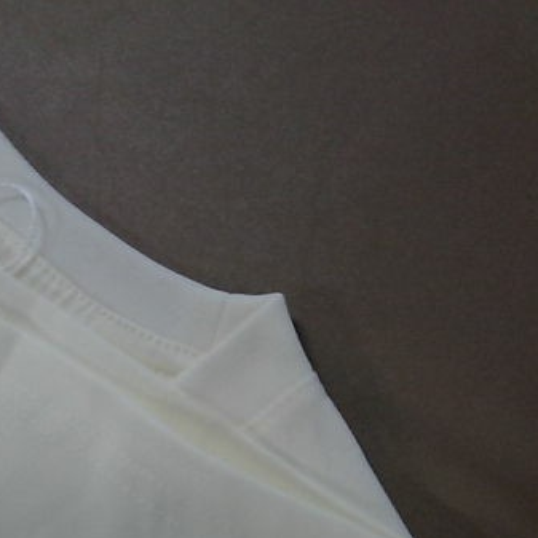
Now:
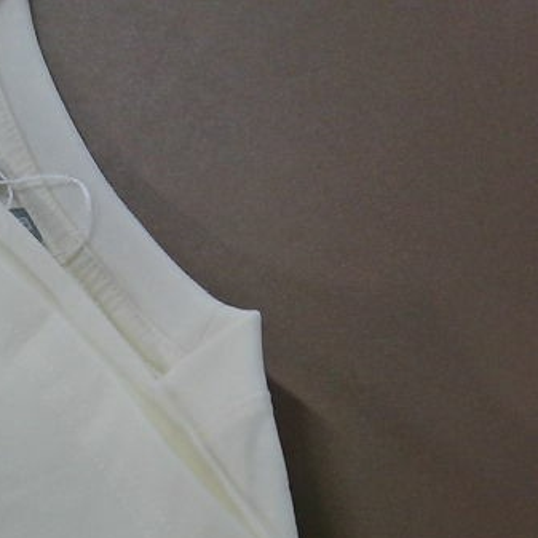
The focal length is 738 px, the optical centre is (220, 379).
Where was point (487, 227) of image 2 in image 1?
out of view
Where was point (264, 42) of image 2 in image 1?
[455, 107]
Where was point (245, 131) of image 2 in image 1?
[445, 218]
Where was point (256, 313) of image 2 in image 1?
moved
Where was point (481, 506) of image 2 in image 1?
out of view
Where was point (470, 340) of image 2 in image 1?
out of view
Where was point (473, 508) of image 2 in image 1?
out of view
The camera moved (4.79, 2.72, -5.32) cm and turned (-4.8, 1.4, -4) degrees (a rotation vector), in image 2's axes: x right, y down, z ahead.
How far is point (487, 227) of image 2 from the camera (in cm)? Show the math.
In image 1: out of view, so can't triangulate
Estimated depth ≈ 21.8 cm
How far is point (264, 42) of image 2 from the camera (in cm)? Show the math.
In image 1: (455, 107)
Lens distortion: small
Corrected for the turn = (455, 107) rotated by (4.8, -1.4, 4) degrees = (464, 54)
Parallax in x = 464 - 264 = 200 px
Pixels from centre = 464 - 220 = 244 px
Depth = (focal length * move right - pixels from centre * move ahead) / parallax = (738 * 4.79 - 244 * (-5.32)) / 200 = (3535.02 - (-1298.08)) / 200 = 4833.1 / 200 = 24.2 cm
